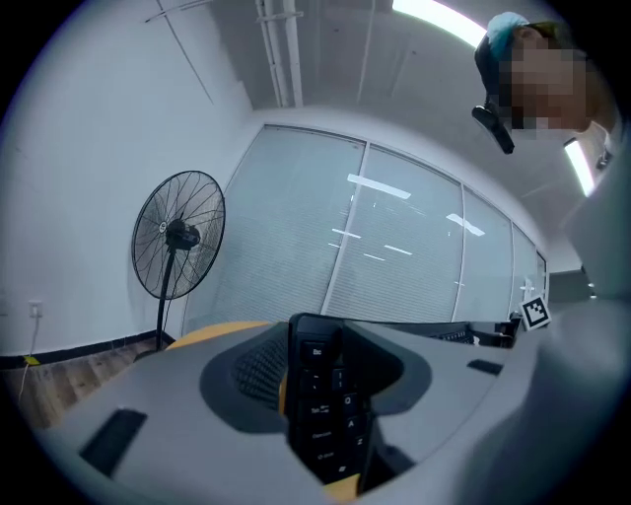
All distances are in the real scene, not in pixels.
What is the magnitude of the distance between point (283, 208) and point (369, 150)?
37.97 inches

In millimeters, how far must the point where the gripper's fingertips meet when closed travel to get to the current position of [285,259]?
951

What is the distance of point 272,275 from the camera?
101.4cm

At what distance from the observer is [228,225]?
1073mm

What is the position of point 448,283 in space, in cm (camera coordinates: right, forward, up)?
(109.5, 99.3, -25.9)

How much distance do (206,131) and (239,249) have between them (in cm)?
103.6

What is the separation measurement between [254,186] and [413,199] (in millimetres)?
1344

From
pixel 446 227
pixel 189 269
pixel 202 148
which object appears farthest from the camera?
pixel 446 227

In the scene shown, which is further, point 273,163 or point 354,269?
point 273,163

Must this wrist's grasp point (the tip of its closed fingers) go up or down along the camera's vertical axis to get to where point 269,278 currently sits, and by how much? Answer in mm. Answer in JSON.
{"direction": "down", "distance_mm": 131}

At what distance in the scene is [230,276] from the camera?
3.312ft

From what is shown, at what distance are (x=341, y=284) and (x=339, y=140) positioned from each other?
1.293m

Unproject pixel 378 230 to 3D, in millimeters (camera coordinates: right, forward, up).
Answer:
(459, 1064, 168)

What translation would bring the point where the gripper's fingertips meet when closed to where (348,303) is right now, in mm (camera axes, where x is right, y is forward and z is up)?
(210, 875, -298)

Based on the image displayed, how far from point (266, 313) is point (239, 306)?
0.712 ft

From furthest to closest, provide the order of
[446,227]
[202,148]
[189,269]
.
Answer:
[446,227]
[202,148]
[189,269]

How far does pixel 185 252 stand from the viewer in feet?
2.456

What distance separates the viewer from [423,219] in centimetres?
107.6

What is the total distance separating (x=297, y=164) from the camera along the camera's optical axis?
3.781ft

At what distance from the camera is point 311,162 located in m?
1.156

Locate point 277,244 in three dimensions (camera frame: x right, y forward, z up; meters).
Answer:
(-0.285, 1.050, 0.061)

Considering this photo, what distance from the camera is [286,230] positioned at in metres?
1.066

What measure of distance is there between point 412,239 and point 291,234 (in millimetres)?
939

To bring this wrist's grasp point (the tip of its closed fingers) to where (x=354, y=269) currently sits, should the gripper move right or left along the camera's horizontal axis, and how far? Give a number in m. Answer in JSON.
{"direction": "right", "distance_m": 0.255}

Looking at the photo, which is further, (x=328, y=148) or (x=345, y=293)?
(x=328, y=148)

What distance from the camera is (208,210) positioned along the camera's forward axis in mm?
750
